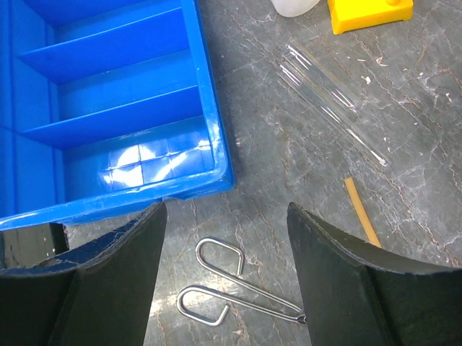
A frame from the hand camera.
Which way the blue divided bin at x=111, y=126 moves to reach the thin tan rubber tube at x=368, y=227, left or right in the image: right.
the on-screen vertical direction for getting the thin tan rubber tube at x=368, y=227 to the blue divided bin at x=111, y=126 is up
